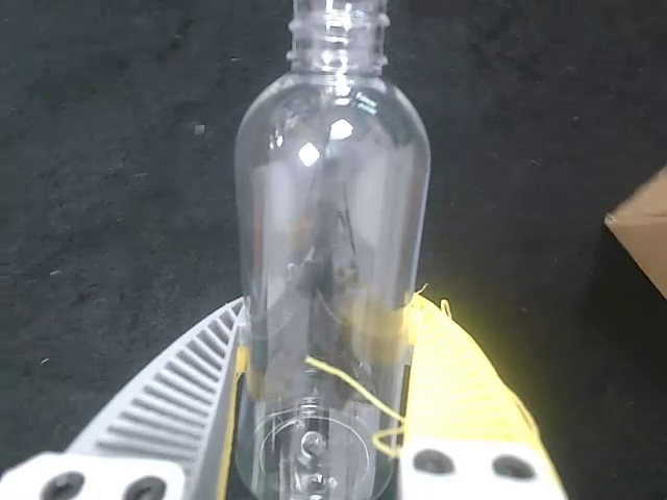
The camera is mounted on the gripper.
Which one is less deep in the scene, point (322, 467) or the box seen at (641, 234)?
Point (322, 467)
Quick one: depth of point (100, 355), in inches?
6.8 inches
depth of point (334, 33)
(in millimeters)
97 millimeters
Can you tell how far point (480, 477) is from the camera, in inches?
2.9 inches
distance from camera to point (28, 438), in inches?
6.8 inches
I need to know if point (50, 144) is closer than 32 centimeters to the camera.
Yes
